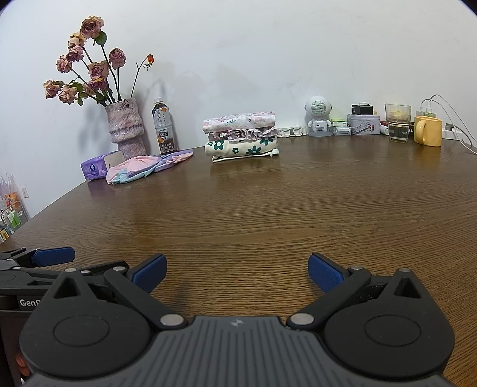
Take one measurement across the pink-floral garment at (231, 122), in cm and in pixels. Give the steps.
Actual size ≈ 17.2 cm
Edges: (202, 125), (275, 119)
Size in pixels = sqrt((275 - 202)^2 + (125 - 119)^2) = 73 px
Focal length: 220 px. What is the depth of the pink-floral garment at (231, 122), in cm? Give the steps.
Distance from the camera = focal length * actual size / size in pixels = 220 * 17.2 / 73 = 51.8 cm
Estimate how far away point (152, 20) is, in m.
0.608
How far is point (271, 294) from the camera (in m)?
0.159
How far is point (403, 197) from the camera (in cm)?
24.4
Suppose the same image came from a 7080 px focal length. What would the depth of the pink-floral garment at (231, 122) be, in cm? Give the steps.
Distance from the camera = focal length * actual size / size in pixels = 7080 * 17.2 / 73 = 1668.2 cm
